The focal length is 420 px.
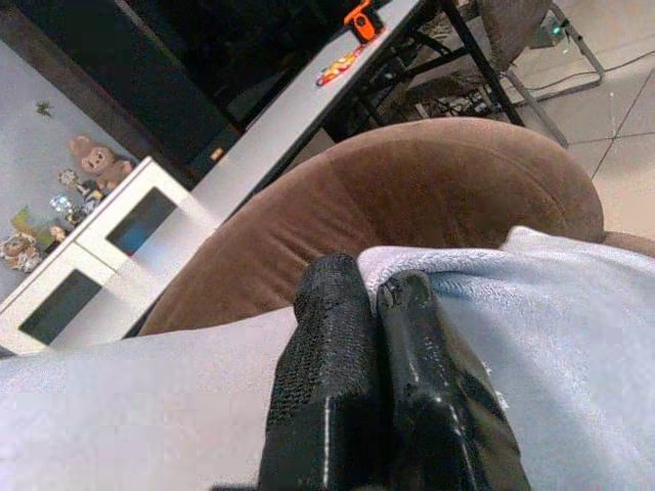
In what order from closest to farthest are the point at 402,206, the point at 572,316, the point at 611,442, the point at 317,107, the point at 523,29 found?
the point at 611,442 < the point at 572,316 < the point at 402,206 < the point at 317,107 < the point at 523,29

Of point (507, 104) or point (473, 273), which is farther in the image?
point (507, 104)

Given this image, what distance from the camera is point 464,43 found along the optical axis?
1.237 m

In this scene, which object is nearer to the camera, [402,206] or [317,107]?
[402,206]

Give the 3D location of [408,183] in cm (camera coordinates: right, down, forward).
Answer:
(12.3, -10.0, 66.5)

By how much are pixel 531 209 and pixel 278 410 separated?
24.58 inches

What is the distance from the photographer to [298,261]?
0.716m

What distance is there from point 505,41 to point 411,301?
1370 millimetres

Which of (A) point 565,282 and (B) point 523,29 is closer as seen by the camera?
(A) point 565,282

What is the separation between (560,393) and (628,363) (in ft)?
0.071

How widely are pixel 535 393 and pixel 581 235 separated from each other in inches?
24.54

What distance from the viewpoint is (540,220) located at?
0.609 meters

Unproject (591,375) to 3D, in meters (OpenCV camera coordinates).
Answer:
(0.059, 0.029, 0.094)

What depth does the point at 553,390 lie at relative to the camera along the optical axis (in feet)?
0.299

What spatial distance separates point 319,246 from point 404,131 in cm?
23.8

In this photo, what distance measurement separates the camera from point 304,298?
7.9 centimetres

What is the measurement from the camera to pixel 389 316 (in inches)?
2.92

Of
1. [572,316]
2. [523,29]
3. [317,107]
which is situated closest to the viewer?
[572,316]

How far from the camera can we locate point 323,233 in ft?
2.368

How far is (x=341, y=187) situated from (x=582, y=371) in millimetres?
640

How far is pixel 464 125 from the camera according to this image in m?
0.642

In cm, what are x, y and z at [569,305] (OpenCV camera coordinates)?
(6.2, 1.5, 10.8)

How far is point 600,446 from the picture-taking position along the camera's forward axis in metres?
0.083
